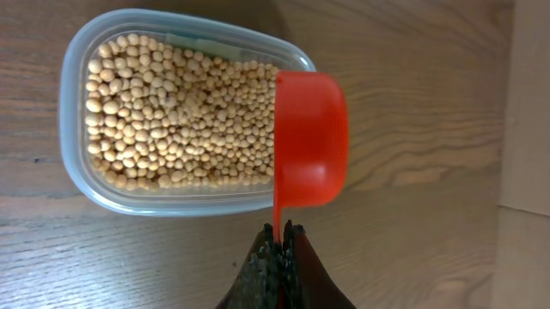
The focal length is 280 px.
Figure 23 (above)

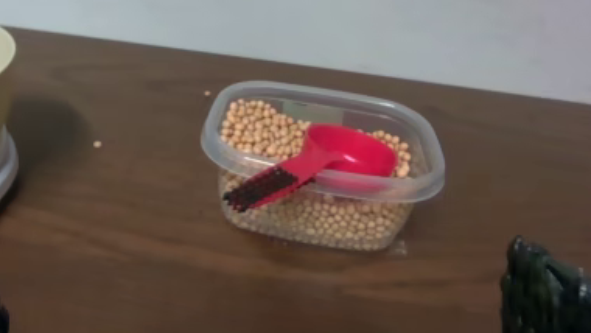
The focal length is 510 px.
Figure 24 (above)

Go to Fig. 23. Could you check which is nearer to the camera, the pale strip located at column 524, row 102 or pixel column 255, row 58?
pixel column 255, row 58
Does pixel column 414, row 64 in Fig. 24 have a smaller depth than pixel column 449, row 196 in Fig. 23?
No.
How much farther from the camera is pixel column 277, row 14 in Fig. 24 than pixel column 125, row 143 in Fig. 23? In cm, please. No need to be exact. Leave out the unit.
42
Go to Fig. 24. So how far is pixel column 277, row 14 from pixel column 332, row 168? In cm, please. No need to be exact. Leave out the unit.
32
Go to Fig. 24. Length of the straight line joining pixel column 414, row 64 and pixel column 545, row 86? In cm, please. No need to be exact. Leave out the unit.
16
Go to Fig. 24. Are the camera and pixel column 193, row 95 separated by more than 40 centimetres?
Yes.
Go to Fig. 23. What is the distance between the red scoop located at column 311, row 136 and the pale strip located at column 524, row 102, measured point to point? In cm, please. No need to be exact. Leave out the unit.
56
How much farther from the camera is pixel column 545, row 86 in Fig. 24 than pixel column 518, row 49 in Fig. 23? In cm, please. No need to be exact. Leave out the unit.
17
